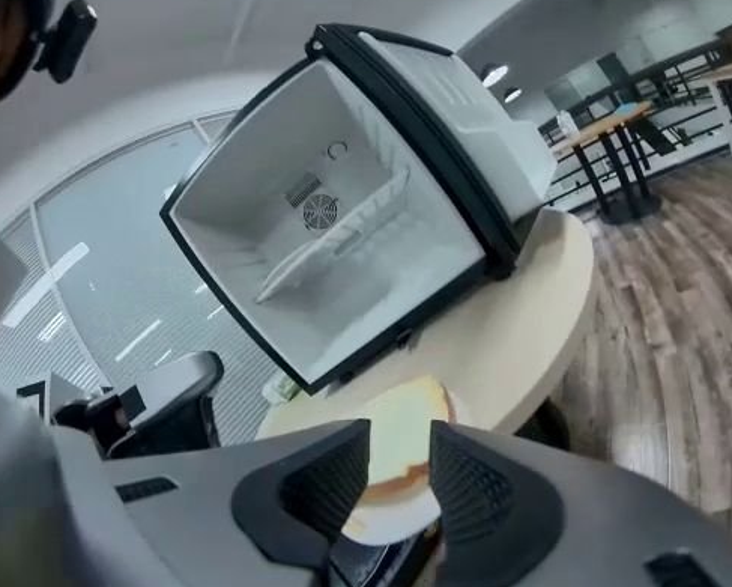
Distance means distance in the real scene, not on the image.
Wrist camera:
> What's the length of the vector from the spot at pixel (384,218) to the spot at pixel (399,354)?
approximately 31.8 cm
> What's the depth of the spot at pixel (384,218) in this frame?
approximately 52.2 cm
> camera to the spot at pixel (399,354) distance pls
approximately 36.3 cm
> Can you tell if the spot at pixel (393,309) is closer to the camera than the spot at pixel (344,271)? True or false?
true
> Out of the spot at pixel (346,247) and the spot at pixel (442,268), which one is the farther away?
the spot at pixel (346,247)
